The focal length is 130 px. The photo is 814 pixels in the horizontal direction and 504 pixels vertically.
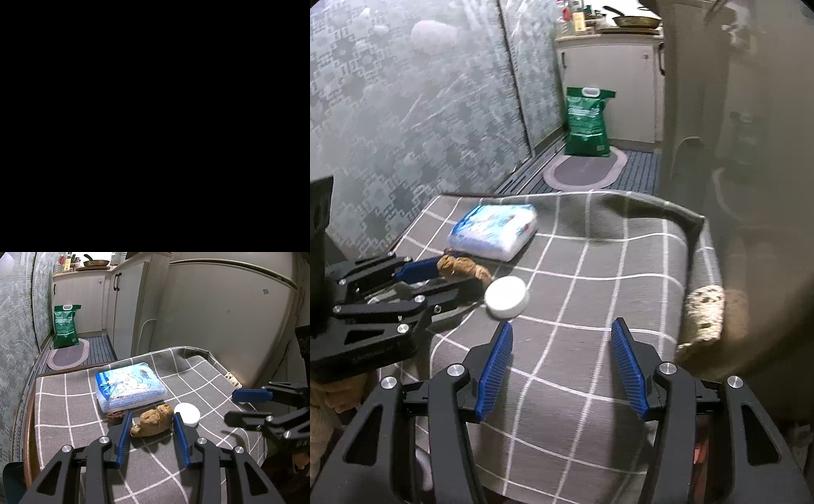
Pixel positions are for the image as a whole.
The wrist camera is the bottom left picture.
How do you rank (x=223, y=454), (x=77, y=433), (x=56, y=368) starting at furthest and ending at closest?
(x=56, y=368) > (x=77, y=433) > (x=223, y=454)

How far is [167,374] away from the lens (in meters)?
0.20

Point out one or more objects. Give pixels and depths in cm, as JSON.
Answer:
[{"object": "small dark brown scrap", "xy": [115, 416], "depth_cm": 11.9}, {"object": "oval mat", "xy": [68, 355], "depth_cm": 93.3}, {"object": "fridge", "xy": [228, 311], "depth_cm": 20.7}, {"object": "grey checked tablecloth", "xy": [68, 411], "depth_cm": 11.3}, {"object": "green bag", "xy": [66, 326], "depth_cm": 93.6}, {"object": "crumpled brown paper wad", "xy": [154, 421], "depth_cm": 10.4}]

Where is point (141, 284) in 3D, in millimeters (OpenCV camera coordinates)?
(-48, -350, 396)

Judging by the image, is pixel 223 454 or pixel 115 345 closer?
pixel 223 454

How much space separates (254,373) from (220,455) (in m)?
0.20

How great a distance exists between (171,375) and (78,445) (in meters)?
0.16

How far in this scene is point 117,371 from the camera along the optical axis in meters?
0.15

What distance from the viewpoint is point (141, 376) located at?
150 mm

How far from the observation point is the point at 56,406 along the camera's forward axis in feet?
0.35

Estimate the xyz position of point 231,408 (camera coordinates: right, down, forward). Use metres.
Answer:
(0.104, 0.040, 0.153)

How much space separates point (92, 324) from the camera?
3.819 ft

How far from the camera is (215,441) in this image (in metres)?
0.11

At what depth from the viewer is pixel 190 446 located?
0.07m

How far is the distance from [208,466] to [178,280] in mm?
431

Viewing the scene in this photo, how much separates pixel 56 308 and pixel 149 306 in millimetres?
1035

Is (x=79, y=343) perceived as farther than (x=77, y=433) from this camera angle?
Yes

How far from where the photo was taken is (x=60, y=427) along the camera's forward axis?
0.310 feet
